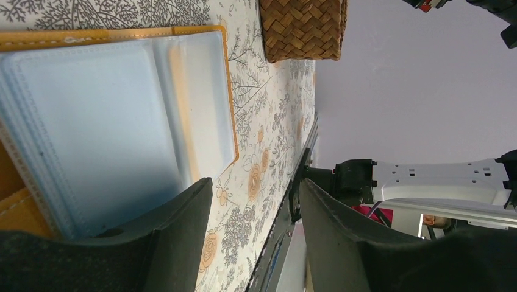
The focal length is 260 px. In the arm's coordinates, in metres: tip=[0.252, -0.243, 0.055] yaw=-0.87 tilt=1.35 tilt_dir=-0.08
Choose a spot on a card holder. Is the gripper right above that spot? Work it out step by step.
Card holder: at (106, 131)
Where the gripper would land: (198, 177)
Gap right in the picture ≈ -0.067 m
Gap up in the picture ≈ 0.031 m
Picture right, in the arm's axes = (cos(yaw), sin(yaw)) = (cos(-0.87), sin(-0.87)) = (0.645, -0.764)
Picture up, in the arm's axes = (-sin(yaw), cos(yaw)) = (0.764, 0.645)
Move = gap right × picture right + gap up × picture up = -0.067 × (0.645, -0.764) + 0.031 × (0.764, 0.645) = (-0.020, 0.071) m
New position = tip + move = (0.252, -0.243) + (-0.020, 0.071) = (0.232, -0.172) m
Length of the move = √((-0.020)² + 0.071²) = 0.074 m
Lined up (within 0.02 m)? 0.074 ≥ 0.02, so no
